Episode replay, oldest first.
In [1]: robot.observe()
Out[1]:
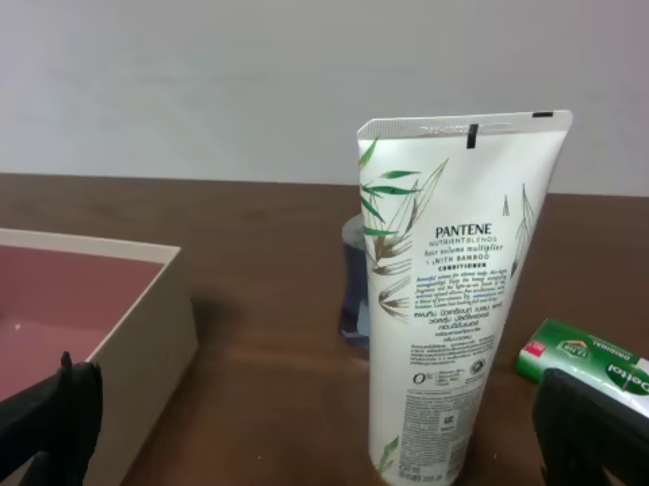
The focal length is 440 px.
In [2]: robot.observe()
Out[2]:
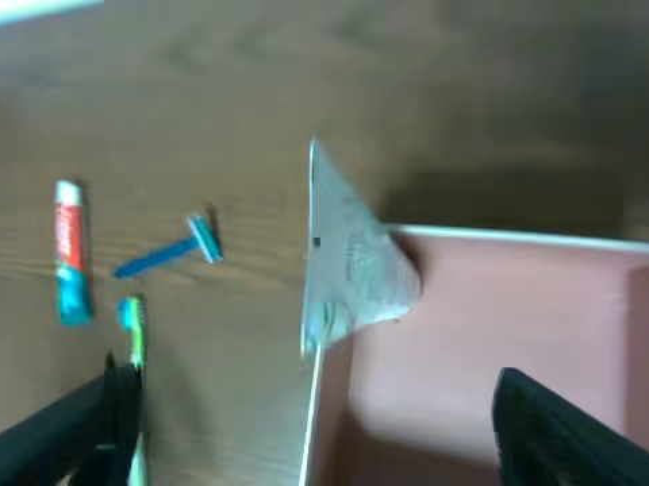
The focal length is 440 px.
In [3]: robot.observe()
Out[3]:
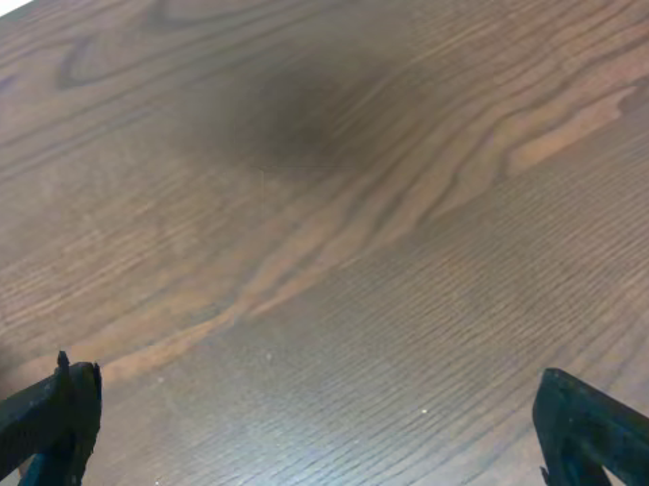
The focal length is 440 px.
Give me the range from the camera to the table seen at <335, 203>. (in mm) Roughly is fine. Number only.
335
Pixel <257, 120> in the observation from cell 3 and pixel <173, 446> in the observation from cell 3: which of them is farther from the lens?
pixel <257, 120> in the observation from cell 3
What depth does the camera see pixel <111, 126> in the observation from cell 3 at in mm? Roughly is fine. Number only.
358
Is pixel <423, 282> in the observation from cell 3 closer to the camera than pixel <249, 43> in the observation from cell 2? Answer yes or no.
yes
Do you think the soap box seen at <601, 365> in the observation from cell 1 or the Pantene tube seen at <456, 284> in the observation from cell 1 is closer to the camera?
Pantene tube
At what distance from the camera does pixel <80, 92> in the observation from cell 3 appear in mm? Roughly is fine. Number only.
366
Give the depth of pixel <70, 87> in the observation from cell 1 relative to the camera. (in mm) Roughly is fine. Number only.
577
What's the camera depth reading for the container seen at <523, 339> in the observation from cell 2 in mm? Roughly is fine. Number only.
320
